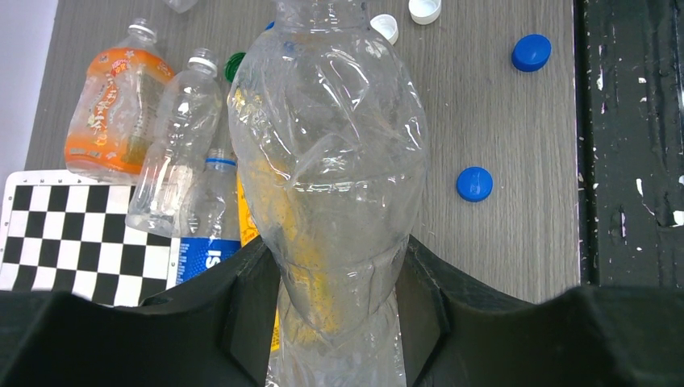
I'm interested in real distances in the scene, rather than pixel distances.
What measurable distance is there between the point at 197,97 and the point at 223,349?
0.35 m

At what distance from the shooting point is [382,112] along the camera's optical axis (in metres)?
0.09

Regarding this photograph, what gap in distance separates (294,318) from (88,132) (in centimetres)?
39.6

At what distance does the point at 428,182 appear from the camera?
12.75 inches

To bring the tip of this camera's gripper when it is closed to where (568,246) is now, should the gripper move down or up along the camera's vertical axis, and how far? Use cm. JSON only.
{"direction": "down", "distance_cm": 2.4}

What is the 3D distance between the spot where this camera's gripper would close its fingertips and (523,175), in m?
0.22

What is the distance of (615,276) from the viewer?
0.27 metres

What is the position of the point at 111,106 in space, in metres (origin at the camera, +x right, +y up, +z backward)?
(-0.254, 0.096, -0.380)

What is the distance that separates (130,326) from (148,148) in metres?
0.39

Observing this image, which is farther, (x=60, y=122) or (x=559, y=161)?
(x=60, y=122)

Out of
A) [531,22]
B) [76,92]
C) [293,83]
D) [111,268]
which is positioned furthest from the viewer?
[76,92]

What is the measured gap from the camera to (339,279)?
0.10 metres

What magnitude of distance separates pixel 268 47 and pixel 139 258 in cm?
40.7

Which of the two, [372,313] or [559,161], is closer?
[372,313]

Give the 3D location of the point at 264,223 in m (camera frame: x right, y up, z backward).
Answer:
(-0.022, -0.008, -0.099)

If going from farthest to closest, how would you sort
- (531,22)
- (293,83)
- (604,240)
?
(531,22)
(604,240)
(293,83)

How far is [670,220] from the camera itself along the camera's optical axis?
0.26 meters

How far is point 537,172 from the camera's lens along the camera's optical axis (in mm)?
297

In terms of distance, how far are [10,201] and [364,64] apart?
2.106 ft

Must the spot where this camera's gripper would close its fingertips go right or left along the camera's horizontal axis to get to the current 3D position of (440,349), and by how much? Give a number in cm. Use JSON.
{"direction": "right", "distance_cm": 2.5}

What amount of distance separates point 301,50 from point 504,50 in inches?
11.83

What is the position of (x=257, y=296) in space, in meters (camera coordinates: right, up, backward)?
(-0.024, -0.029, -0.100)

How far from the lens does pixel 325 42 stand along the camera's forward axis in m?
0.09

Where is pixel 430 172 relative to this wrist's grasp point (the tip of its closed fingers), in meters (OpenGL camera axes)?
(0.086, 0.039, -0.176)

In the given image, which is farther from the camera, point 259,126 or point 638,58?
point 638,58

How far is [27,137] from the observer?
52.5cm

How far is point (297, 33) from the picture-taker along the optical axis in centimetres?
8.9
